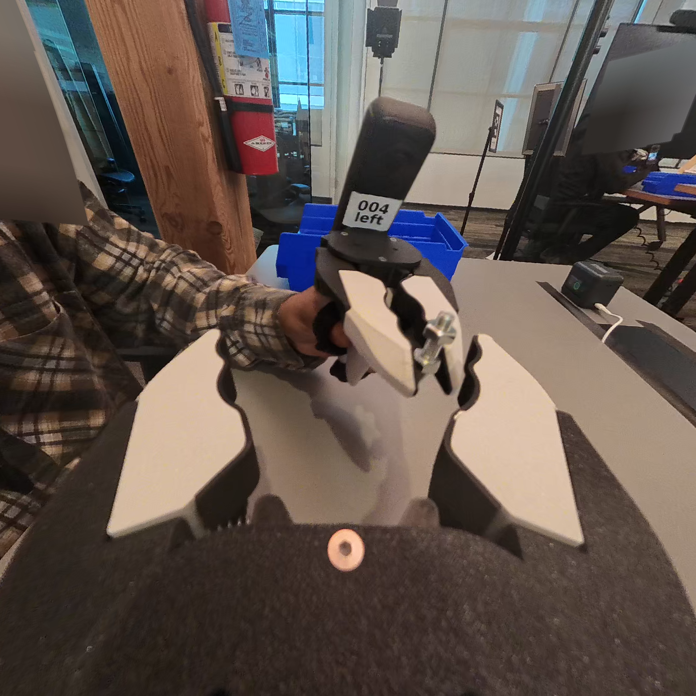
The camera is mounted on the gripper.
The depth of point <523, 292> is 55.3 centimetres.
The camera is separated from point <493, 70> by 383.4 centimetres.
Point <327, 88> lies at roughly 383.5 centimetres from the camera.
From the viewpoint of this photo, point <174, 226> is 70.2 centimetres away.
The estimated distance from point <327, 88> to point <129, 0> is 437.6 centimetres.
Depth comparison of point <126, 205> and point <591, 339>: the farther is point <126, 205>.
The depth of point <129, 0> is 49.0 centimetres.
